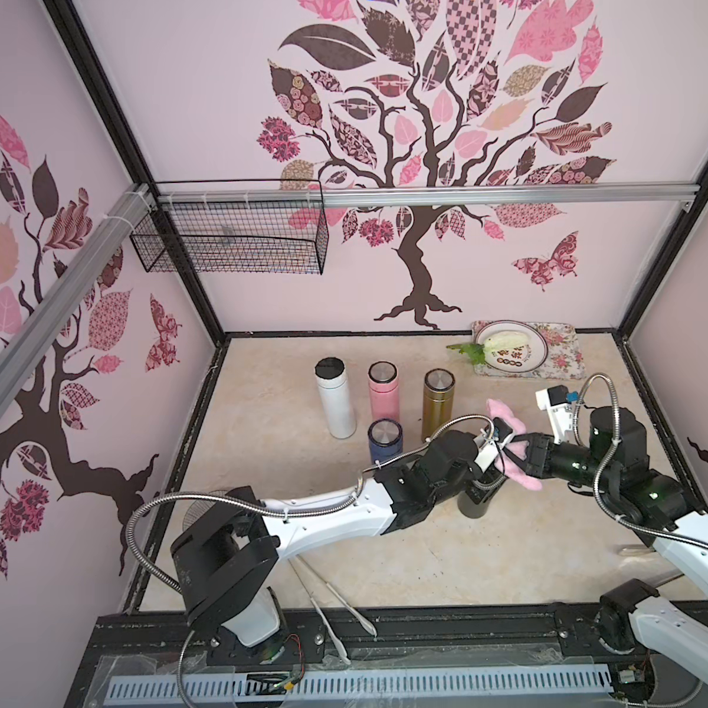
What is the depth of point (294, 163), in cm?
90.3
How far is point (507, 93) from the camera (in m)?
0.81
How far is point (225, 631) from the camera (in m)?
0.76
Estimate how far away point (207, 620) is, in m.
0.44
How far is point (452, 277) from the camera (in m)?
1.16
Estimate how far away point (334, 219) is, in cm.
101.0
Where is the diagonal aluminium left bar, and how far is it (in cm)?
(36, 341), 61.6 cm
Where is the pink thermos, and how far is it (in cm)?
(383, 374), 86.2 cm
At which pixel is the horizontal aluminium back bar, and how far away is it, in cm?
(169, 197), 91.7 cm
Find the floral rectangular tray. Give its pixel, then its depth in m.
(563, 360), 1.175 m
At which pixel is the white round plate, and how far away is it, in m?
(538, 343), 1.185 m
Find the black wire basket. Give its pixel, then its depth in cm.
(267, 226), 96.0 cm
